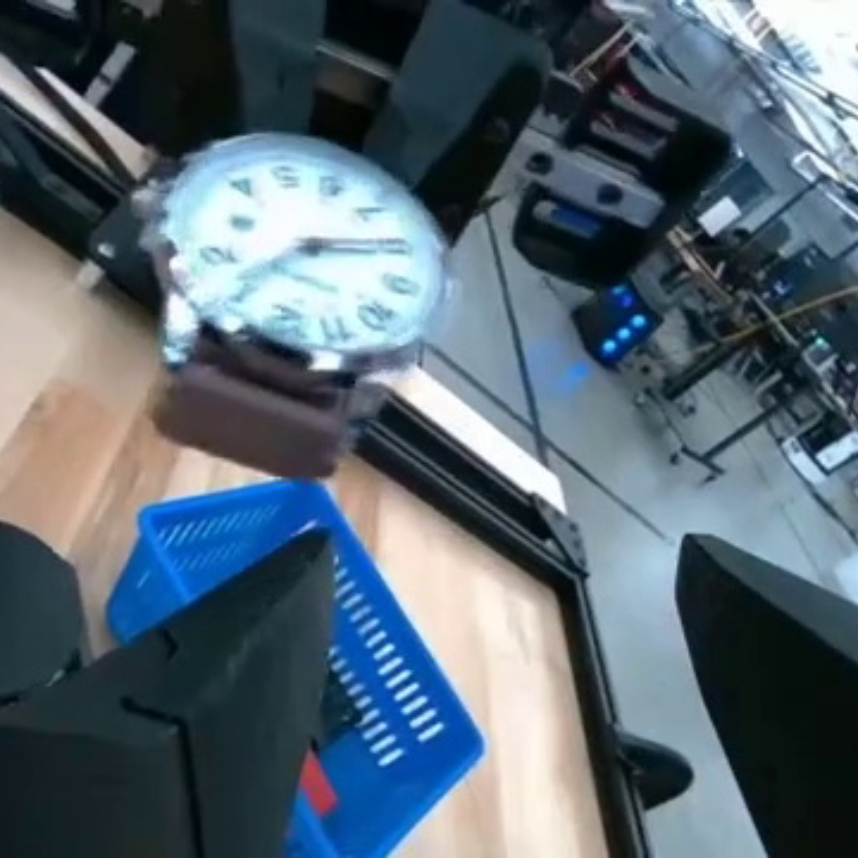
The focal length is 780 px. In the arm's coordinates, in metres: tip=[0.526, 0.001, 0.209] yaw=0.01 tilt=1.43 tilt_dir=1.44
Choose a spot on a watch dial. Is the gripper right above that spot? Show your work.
Watch dial: pixel (303, 251)
Where the gripper would land: below the picture
Gap right in the picture ≈ -0.049 m
Gap up in the picture ≈ 0.012 m
Picture right, in the arm's axes = (cos(yaw), sin(yaw)) = (cos(0.01), sin(0.01)) = (1.000, 0.010)
Picture up, in the arm's axes = (-sin(yaw), cos(yaw)) = (-0.010, 1.000)
Move = gap right · picture right + gap up · picture up = -0.049 · (1.000, 0.010) + 0.012 · (-0.010, 1.000) = (-0.049, 0.012) m
New position = tip + move = (0.526, 0.001) + (-0.049, 0.012) = (0.477, 0.013) m
Length of the move = √((-0.049)² + 0.012²) = 0.050 m
Lined up (within 0.02 m)? 0.050 ≥ 0.02, so no
